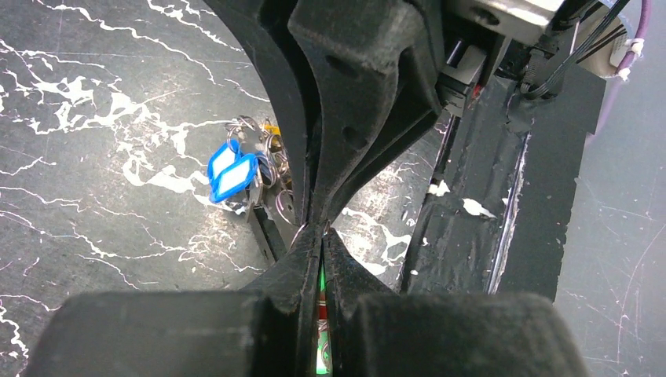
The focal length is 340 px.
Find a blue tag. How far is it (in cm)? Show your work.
Pixel: (234, 178)
Opposite edges: (225, 168), (242, 190)
Span in the image = √((242 - 225)² + (190 - 168)²) = 28 px
True span ≈ 1.8 cm
Distance = focal length · true span / span in the image = 340 · 1.8 / 28 = 21.9 cm
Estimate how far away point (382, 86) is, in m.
0.067
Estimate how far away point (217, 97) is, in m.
0.263
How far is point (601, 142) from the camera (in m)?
0.312
